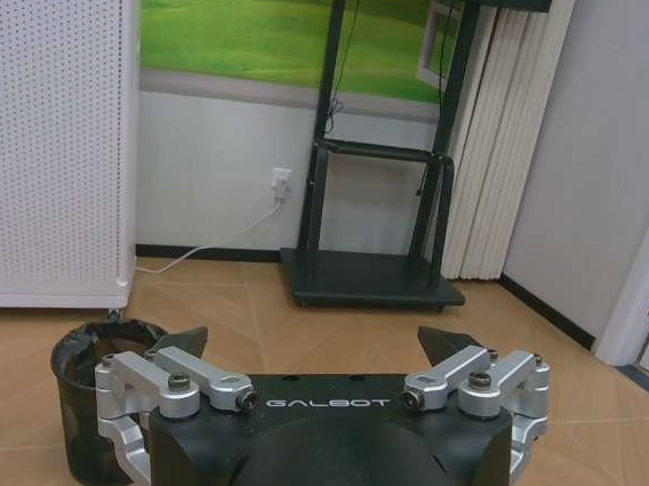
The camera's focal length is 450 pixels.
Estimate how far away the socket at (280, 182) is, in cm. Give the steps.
Actual span ≈ 13.5 cm
Opposite edges: (278, 200), (282, 168)
Span in pixels = √((282 - 278)² + (200 - 168)²) = 32 px
Depth = focal length · actual span / span in pixels = 450 · 13.5 / 32 = 189.8 cm
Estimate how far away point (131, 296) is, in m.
1.616
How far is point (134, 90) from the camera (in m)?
1.306
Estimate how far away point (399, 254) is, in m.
2.179
